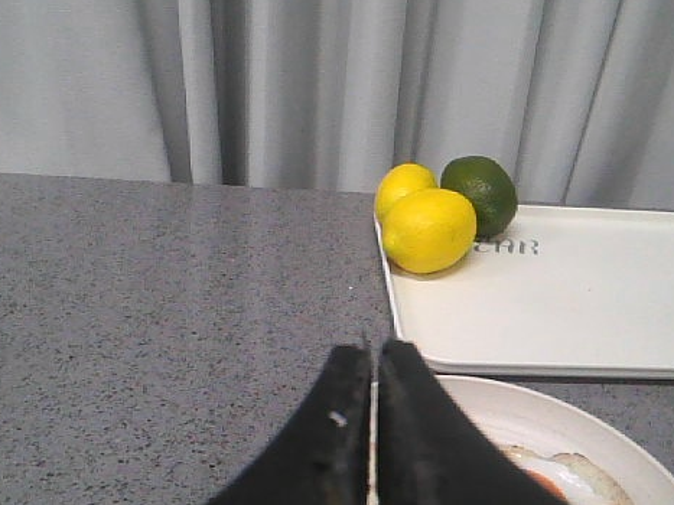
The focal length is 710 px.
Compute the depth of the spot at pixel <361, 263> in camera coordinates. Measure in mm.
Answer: 574
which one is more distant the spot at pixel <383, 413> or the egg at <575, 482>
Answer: egg at <575, 482>
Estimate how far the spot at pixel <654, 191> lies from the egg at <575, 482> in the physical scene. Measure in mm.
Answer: 548
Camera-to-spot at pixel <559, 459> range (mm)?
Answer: 346
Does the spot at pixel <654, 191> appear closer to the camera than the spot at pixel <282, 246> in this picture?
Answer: Nope
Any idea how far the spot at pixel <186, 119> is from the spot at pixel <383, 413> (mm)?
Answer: 654
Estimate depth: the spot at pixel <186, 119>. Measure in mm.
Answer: 721
